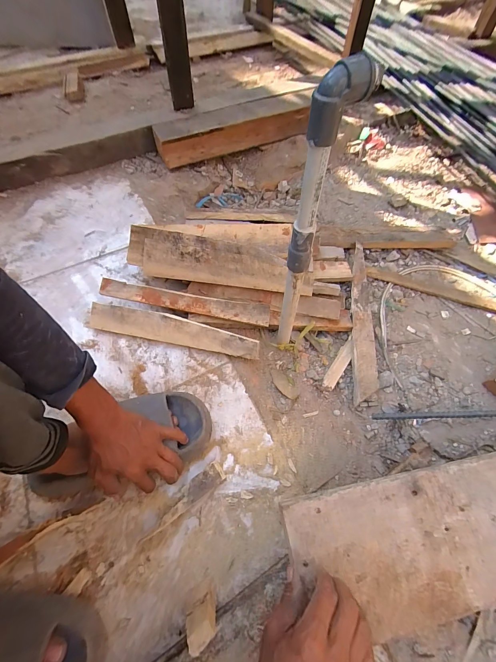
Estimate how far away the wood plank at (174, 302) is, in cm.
60.6
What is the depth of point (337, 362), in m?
0.632
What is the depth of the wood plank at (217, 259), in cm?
61.8
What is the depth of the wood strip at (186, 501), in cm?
45.4
